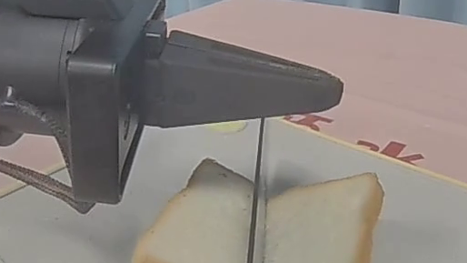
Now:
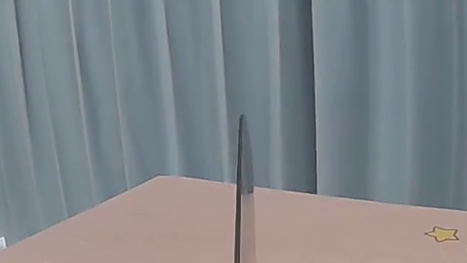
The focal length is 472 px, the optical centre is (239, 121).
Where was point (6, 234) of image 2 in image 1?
hidden
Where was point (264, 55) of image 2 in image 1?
out of view
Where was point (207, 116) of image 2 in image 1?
out of view
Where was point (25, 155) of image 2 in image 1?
hidden
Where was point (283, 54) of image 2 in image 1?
out of view
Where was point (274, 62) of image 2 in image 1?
out of view
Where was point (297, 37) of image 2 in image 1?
out of view
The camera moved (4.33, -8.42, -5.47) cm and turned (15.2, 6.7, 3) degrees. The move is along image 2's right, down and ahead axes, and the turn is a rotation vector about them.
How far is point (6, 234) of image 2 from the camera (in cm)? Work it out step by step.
Match in image 1: hidden, so can't triangulate
Depth ≈ 209.1 cm
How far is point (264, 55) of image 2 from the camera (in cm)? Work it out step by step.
Match in image 1: out of view, so can't triangulate
Depth ≈ 116.7 cm
